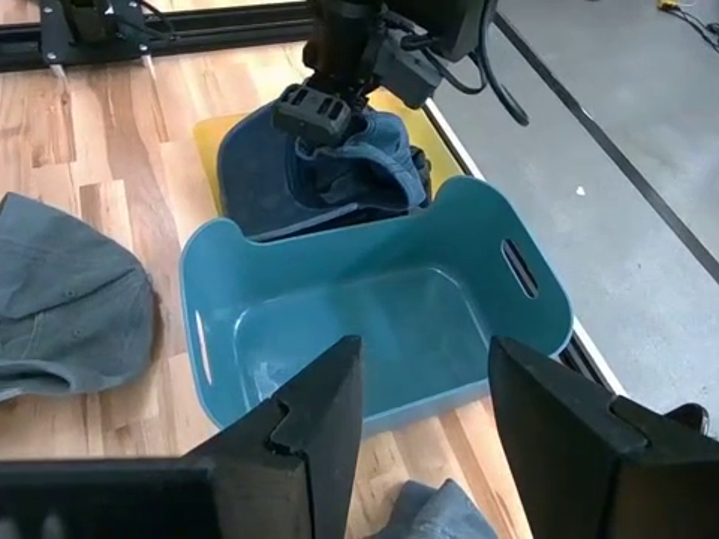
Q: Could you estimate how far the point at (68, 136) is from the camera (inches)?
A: 23 in.
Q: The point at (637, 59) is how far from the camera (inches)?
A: 96 in.
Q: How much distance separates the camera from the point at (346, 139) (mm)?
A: 417 mm.
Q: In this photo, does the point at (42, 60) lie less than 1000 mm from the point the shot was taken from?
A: Yes.
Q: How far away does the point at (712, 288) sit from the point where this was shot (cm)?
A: 161 cm.
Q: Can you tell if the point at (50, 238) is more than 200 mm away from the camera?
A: Yes.
